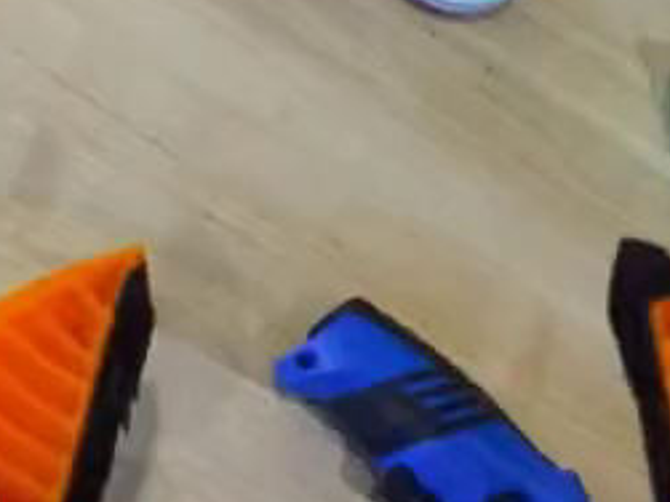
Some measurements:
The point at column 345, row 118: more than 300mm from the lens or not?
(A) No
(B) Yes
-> (B)
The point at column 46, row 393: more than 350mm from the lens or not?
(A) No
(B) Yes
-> (A)
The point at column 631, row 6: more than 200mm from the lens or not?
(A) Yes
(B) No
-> (A)
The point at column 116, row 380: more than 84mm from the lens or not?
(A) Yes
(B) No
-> (A)
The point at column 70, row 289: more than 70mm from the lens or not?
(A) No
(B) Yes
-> (B)
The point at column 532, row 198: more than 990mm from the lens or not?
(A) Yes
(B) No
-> (B)
